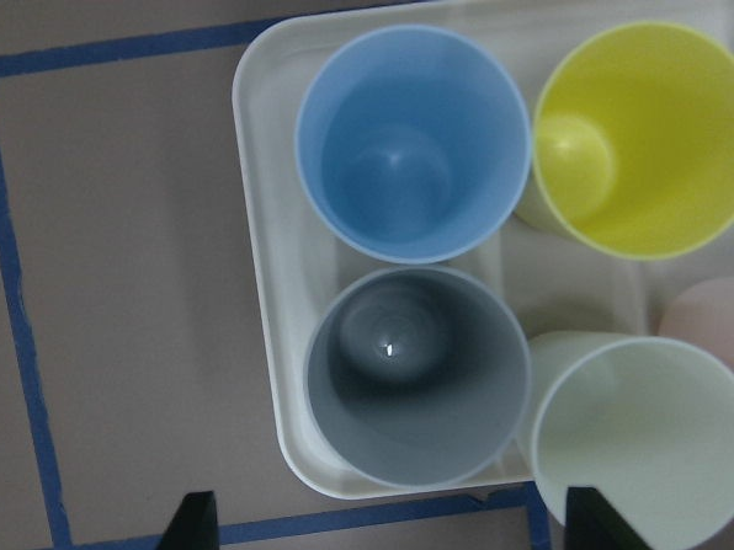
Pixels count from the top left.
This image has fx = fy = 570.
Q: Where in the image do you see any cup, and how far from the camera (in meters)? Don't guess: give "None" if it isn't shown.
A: 419,377, 0.257m
